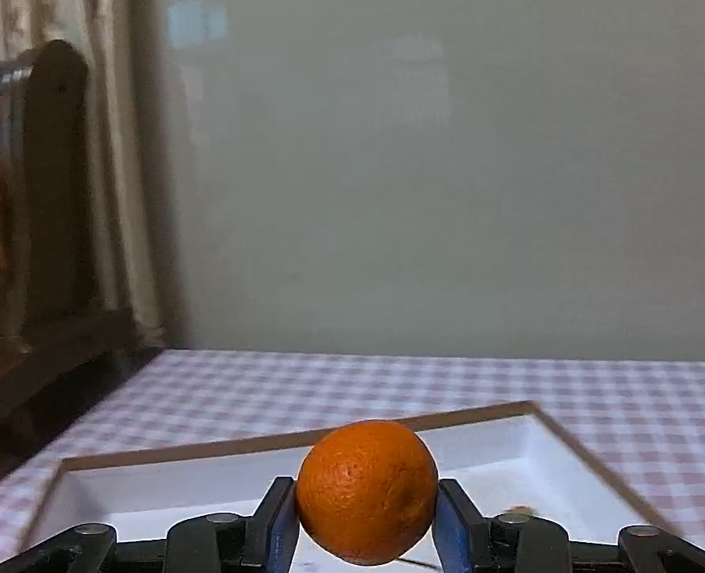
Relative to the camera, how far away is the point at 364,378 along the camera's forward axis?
1.916 feet

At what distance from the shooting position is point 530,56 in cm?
57.3

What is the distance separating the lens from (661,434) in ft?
1.370

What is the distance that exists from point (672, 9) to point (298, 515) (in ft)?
2.057

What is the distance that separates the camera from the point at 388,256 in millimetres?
664

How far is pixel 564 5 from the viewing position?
0.550m

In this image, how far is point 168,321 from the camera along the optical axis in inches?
29.99

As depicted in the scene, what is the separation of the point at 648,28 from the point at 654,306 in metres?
0.304

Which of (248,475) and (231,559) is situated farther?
(248,475)

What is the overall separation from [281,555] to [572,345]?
0.576 meters

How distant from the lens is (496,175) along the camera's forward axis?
2.008ft

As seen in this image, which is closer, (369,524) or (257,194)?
(369,524)

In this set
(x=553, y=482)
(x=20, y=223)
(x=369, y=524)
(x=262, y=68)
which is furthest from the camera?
(x=262, y=68)

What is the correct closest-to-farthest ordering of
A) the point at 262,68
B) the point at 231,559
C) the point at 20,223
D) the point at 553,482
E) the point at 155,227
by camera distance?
the point at 231,559 → the point at 553,482 → the point at 20,223 → the point at 262,68 → the point at 155,227

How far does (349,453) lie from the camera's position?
5.45 inches

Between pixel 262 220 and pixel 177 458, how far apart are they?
15.04 inches

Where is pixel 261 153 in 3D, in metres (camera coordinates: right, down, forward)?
(-0.106, -0.156, 0.677)

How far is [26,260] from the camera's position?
574 millimetres

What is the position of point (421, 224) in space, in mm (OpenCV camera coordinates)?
(75, -68, 645)

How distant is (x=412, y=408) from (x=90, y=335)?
358 mm

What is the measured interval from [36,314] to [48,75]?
0.272 metres

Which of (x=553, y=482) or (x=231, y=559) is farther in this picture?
(x=553, y=482)

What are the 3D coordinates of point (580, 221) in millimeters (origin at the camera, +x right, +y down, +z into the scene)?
(241, -73, 596)
